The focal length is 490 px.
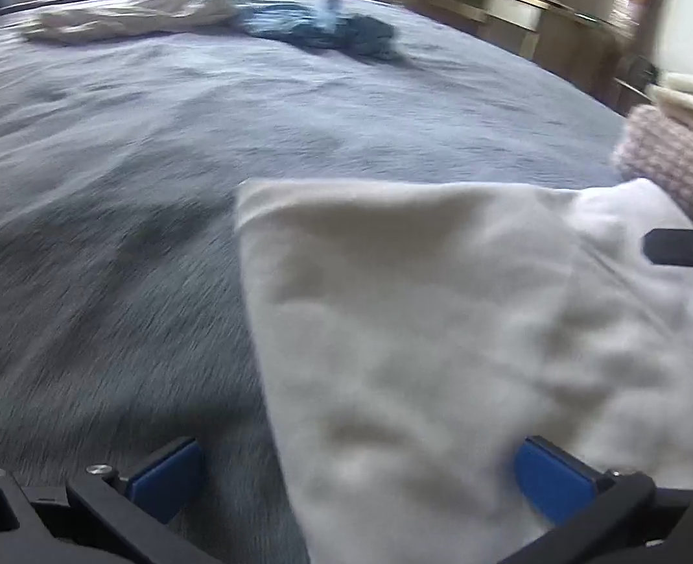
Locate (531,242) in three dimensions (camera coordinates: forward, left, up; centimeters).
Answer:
(20.2, -8.1, 1.9)

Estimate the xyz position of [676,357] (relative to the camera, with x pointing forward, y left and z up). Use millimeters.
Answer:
(163, -135, -28)

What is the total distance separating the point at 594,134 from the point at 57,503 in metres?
0.664

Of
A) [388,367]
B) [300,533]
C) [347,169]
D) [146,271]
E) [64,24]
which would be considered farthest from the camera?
[64,24]

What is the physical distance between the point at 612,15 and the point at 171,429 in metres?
2.268

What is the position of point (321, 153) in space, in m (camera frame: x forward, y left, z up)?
(0.330, 0.017, 0.090)

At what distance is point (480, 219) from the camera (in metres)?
0.211

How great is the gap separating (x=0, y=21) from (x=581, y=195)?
124.7cm

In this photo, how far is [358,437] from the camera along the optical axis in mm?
137

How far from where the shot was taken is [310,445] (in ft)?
0.444

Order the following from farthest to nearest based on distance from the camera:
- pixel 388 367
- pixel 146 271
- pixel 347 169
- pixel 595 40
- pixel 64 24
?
1. pixel 595 40
2. pixel 64 24
3. pixel 347 169
4. pixel 146 271
5. pixel 388 367

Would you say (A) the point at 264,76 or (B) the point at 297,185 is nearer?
(B) the point at 297,185

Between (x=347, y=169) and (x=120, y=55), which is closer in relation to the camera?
(x=347, y=169)

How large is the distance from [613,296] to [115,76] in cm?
48.5

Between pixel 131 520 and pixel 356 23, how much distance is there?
0.691 metres

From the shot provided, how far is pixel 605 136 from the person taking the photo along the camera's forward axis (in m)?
0.567

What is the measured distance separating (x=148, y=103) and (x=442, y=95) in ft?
1.062

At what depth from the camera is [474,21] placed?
1.855 meters

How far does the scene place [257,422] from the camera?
0.504ft

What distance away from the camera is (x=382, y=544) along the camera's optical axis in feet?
0.376

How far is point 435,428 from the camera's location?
14.3 cm

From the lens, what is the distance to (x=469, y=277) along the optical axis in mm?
190

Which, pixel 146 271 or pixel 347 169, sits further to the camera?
pixel 347 169
